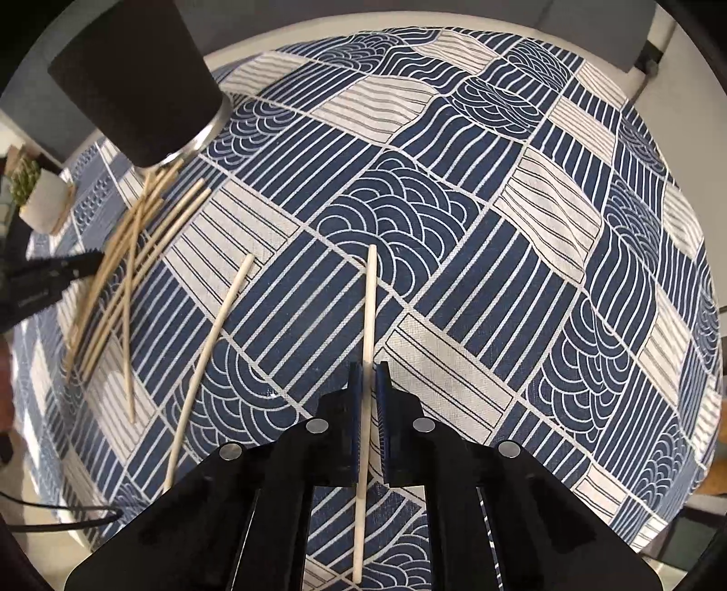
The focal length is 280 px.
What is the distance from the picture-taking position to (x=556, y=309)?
128 mm

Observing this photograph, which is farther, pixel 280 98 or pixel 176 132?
pixel 280 98

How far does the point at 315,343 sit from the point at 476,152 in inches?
6.13

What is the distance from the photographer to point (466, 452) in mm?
66

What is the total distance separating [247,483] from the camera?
0.06m

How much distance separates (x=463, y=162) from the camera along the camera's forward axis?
15.3 centimetres

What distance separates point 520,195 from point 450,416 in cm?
13.5

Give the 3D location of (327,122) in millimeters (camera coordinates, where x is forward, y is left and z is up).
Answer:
(170, 25, 128)

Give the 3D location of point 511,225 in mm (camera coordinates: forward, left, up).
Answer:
(141, -86, 45)

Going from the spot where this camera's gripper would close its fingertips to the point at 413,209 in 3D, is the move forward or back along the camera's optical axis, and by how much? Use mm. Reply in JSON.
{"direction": "forward", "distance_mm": 19}

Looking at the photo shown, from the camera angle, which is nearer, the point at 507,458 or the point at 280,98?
the point at 507,458

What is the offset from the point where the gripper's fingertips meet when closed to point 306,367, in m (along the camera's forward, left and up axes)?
(0.004, 0.029, 0.005)

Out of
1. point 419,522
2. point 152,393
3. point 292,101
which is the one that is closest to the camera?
point 419,522

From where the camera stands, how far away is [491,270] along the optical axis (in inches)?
5.36

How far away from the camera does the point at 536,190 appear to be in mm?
144

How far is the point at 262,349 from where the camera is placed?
0.14m

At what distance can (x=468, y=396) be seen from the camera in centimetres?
12.3

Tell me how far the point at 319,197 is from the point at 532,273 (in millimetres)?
129

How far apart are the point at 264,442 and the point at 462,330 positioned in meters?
0.12

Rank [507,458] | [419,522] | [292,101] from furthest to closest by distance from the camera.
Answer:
[292,101] → [419,522] → [507,458]

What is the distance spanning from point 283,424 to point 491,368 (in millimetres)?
107

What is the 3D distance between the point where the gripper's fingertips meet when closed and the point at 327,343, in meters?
0.03

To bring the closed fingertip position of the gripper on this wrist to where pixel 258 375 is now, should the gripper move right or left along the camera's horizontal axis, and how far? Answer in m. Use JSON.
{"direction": "left", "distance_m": 0.054}

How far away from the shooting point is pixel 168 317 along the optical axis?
0.14 metres

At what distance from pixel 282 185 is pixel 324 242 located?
0.05 m

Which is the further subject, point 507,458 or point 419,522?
point 419,522

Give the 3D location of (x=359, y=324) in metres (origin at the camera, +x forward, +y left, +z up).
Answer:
(0.136, 0.001, -0.010)
